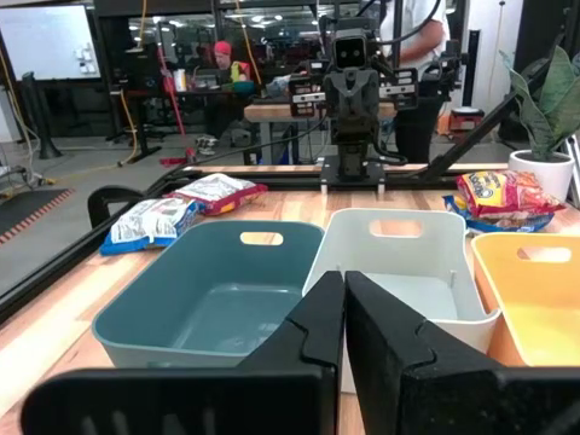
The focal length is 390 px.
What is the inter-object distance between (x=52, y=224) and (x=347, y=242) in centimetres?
315.6

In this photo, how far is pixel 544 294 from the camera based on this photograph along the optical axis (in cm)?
37.5

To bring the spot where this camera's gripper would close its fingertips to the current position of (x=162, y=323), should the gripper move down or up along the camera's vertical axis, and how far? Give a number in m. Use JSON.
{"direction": "down", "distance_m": 0.074}

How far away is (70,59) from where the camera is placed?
461.4 cm

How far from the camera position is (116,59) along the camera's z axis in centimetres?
429.2

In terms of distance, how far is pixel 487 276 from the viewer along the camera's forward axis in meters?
0.303

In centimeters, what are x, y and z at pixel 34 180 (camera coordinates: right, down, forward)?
(-242.3, -34.8, 378.6)

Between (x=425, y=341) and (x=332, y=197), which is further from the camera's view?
(x=332, y=197)

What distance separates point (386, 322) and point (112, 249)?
55.4 cm

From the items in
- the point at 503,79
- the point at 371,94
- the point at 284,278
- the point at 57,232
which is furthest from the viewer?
the point at 503,79

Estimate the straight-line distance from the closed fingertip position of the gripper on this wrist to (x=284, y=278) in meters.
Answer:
0.333

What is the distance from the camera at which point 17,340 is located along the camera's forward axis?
421 millimetres

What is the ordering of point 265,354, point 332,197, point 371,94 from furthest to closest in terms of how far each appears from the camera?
1. point 332,197
2. point 371,94
3. point 265,354

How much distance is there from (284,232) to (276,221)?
0.048 ft

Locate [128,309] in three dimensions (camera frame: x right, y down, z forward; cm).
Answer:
(-13.0, 7.5, 31.9)

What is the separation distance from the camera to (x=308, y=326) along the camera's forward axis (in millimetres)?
71

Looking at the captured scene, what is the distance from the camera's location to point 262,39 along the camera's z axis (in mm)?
4276

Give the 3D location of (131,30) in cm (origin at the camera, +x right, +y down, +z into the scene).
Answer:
(-170.2, -200.3, 426.0)

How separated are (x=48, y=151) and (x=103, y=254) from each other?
5094mm

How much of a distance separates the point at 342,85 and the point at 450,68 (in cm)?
172.5

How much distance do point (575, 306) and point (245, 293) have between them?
33.8 centimetres

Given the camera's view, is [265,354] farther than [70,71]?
No

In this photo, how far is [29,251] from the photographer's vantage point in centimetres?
256.1

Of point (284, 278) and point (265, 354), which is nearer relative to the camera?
point (265, 354)

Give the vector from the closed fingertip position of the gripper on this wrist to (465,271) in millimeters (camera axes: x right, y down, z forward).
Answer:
(155, 32, 260)

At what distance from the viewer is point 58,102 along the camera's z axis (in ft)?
16.445

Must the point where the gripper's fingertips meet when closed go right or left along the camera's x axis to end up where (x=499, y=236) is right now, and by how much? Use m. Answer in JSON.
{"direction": "right", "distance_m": 0.188}
